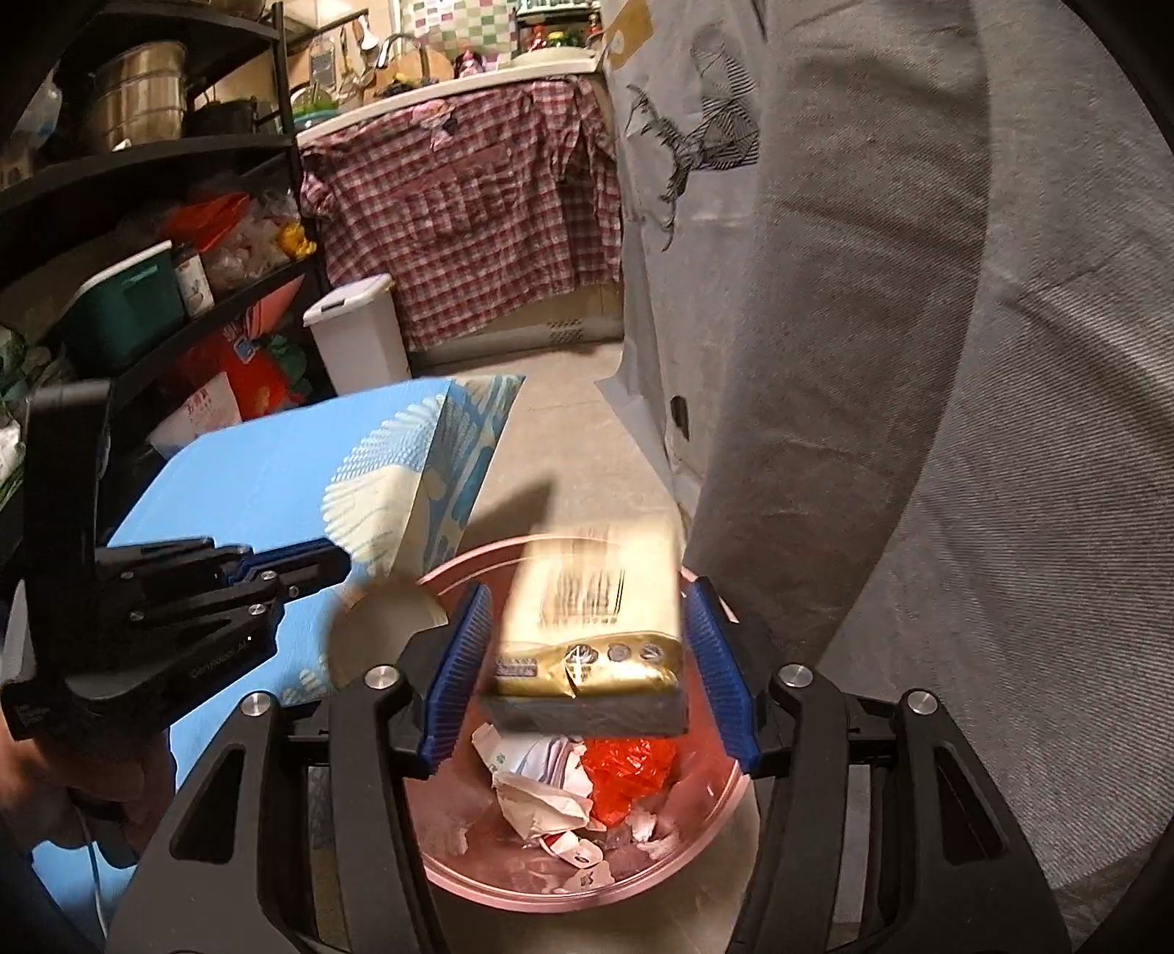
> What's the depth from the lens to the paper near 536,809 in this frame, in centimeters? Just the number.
29.8
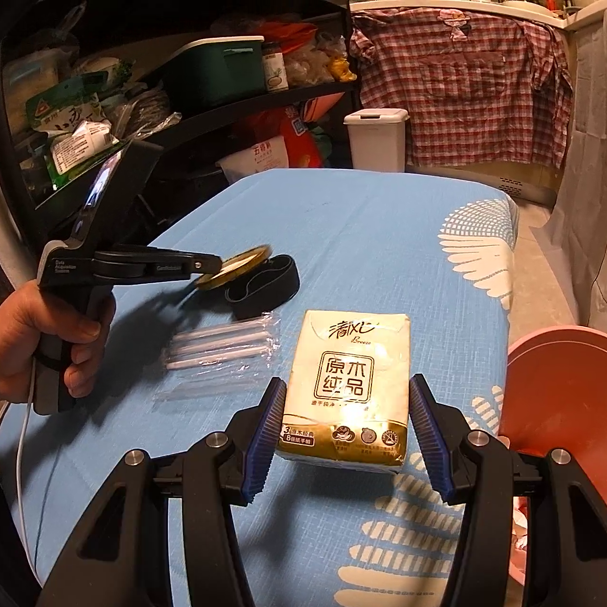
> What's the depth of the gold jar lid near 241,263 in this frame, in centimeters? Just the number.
22.9
